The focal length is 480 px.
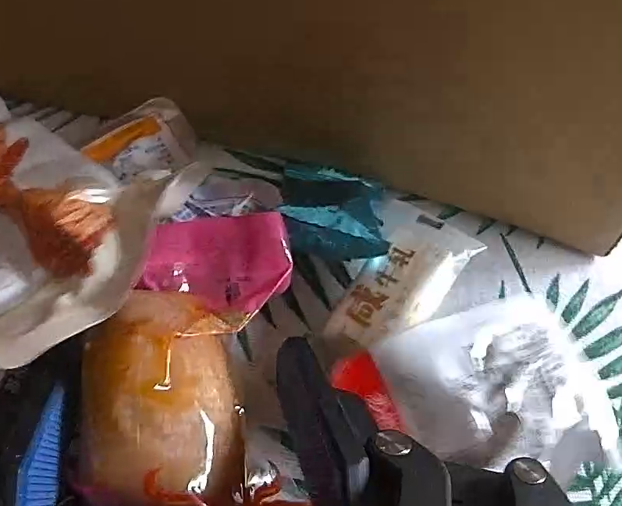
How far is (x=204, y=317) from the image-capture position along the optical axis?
10.4 cm

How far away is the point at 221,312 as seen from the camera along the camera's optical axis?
0.354ft

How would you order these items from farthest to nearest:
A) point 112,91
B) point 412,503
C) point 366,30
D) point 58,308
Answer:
point 112,91 > point 366,30 > point 58,308 > point 412,503

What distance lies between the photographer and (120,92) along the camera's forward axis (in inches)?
6.64

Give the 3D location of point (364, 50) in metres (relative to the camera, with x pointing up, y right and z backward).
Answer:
(0.058, 0.018, -0.132)

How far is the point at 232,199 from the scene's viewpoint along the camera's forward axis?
14.4 centimetres

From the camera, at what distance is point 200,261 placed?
114mm

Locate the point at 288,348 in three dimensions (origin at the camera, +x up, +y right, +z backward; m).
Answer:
(-0.022, -0.005, -0.110)

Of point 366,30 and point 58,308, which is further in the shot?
point 366,30

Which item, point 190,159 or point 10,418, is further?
point 190,159

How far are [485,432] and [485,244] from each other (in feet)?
0.25

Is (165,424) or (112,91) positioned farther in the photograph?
(112,91)

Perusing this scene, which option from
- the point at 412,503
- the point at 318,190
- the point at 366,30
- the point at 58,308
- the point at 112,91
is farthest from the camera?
the point at 112,91

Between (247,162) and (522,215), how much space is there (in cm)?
10.5

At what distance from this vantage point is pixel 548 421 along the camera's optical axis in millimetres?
111

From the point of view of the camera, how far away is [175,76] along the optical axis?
0.16 meters

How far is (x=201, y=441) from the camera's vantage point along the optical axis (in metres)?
0.09

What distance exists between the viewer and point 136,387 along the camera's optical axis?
3.43 inches

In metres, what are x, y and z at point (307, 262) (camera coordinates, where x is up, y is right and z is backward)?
(-0.003, -0.001, -0.150)

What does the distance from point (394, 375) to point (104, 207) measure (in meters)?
0.08

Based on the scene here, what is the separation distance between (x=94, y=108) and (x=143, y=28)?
0.179 ft

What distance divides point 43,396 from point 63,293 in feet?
0.10

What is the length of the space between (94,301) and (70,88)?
0.393ft
